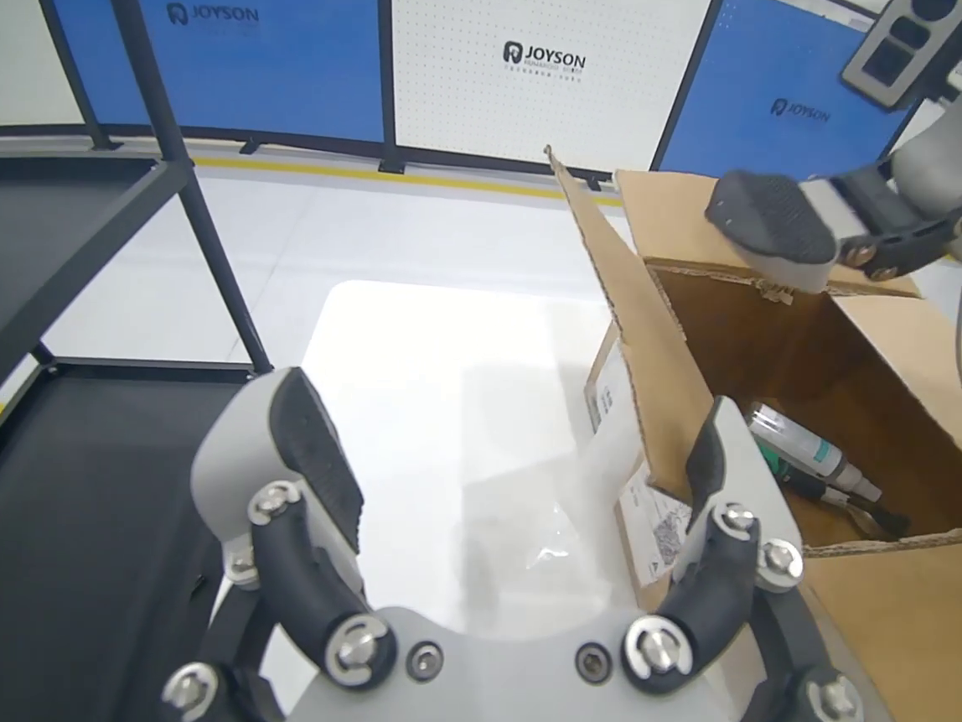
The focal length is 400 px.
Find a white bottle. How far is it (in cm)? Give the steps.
Position in the image: (810, 452)
Opposite edges: (750, 416), (881, 494)
Size in pixels = sqrt((881 - 750)^2 + (494 - 416)^2) = 152 px
Physical size ≈ 14.2 cm
Depth = focal length * physical size / size in pixels = 400 * 14.2 / 152 = 37.4 cm
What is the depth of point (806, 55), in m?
1.94
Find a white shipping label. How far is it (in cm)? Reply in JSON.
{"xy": [657, 522], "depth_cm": 27.3}
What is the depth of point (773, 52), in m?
1.92
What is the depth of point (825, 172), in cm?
243.7
